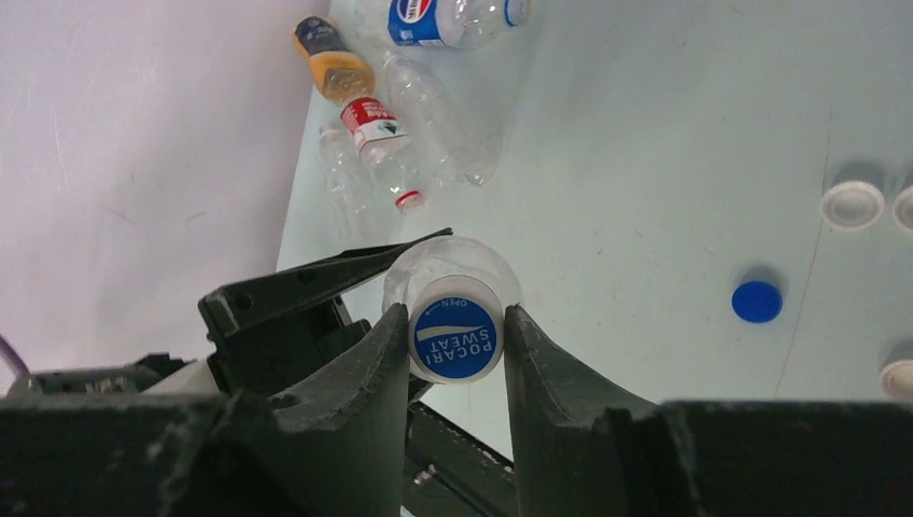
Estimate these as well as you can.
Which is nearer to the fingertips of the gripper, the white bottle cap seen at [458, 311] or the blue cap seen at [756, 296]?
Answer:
the white bottle cap
